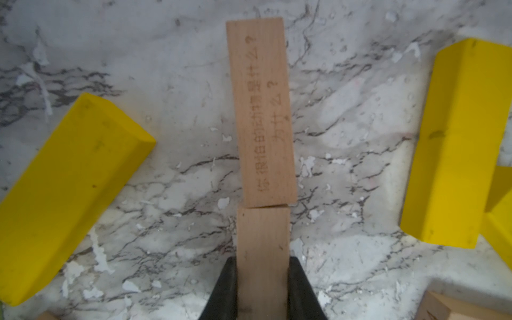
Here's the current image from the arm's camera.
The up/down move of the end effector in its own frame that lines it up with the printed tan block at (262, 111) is 0.07 m up.
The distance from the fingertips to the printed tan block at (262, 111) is 0.07 m.
